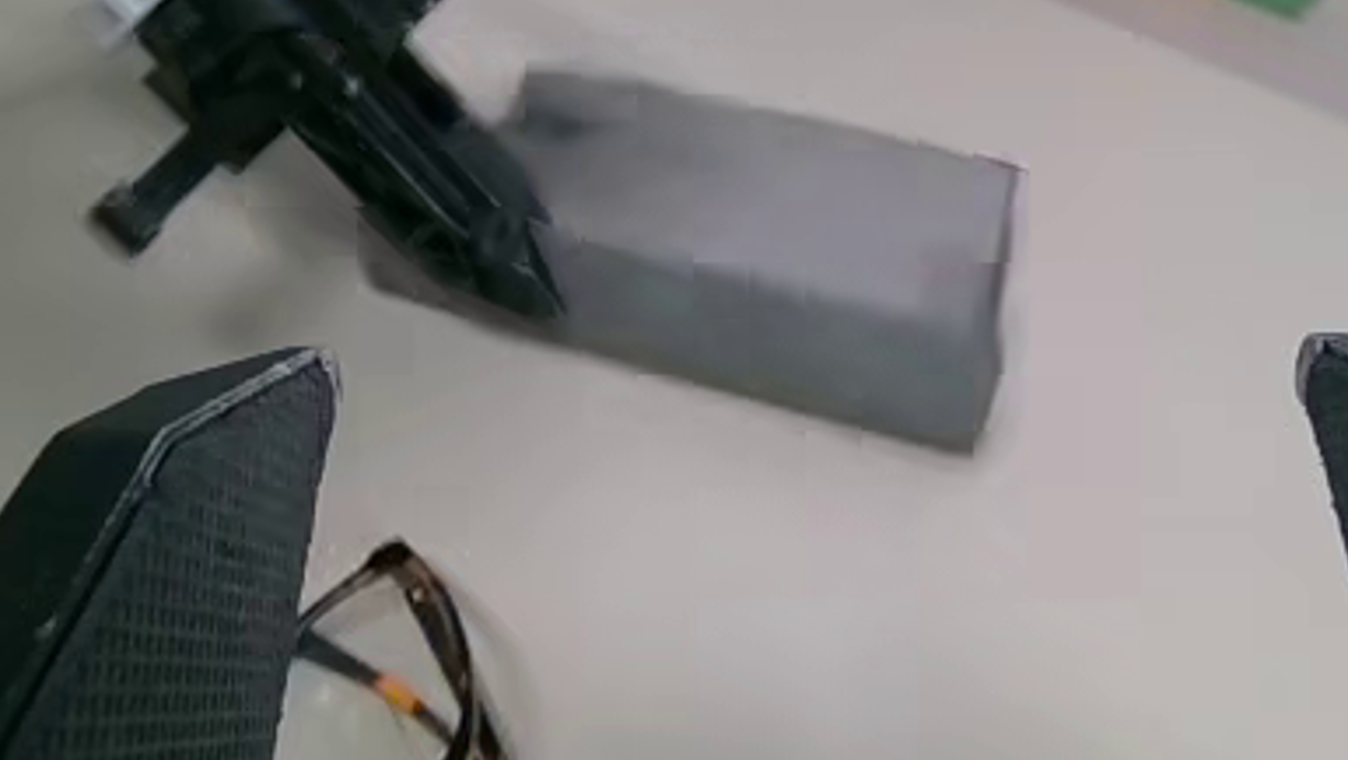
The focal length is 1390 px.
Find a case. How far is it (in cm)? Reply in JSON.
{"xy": [761, 302], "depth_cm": 31.3}
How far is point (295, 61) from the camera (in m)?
0.283
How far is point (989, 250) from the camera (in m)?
0.344
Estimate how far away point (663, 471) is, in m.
0.309
